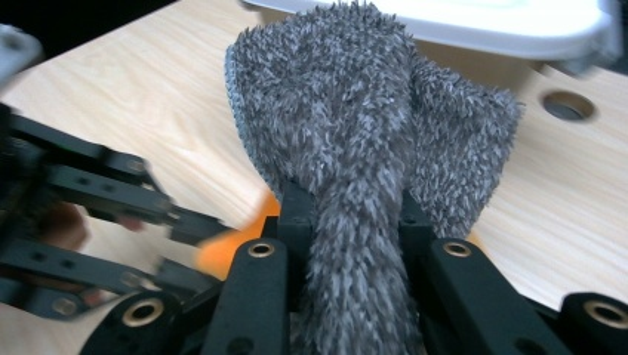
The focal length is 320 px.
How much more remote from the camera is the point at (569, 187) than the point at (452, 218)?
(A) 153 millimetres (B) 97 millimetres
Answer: A
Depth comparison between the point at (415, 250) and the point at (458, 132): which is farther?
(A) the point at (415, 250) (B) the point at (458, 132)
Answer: B
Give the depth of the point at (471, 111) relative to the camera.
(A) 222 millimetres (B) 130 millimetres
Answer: B
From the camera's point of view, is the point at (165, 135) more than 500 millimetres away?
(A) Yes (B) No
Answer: B
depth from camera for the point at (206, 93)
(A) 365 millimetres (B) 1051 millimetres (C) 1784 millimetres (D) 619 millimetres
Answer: A
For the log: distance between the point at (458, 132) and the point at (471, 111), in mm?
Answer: 11 millimetres
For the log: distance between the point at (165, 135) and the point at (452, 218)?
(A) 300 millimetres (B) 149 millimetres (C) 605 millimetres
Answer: A
